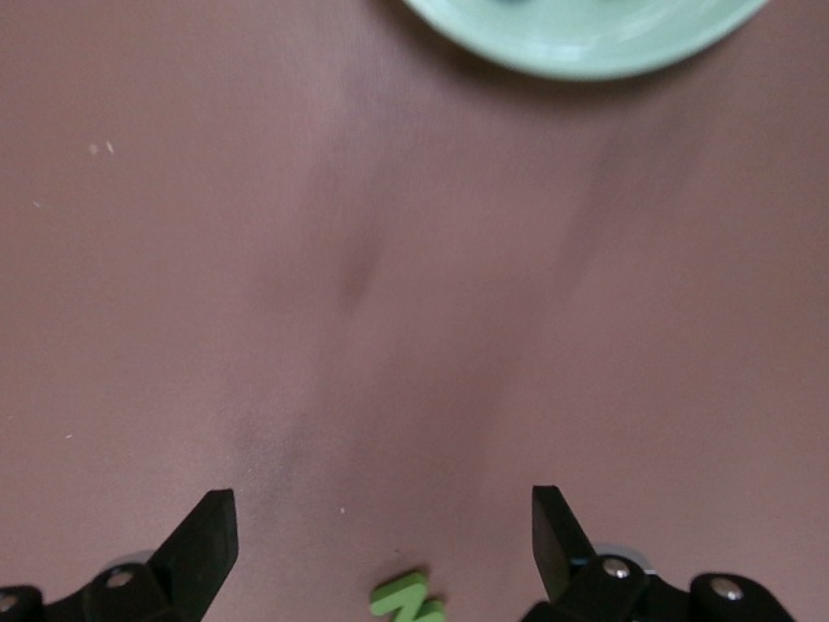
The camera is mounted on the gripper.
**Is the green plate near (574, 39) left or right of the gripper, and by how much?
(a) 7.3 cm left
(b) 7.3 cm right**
(b)

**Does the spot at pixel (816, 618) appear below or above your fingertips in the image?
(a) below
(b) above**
(a)

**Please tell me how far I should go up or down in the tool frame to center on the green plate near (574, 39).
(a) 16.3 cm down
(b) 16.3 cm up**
(b)

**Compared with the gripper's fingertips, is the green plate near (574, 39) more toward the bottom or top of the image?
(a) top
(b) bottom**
(a)

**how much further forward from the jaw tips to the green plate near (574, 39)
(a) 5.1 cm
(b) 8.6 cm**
(a)

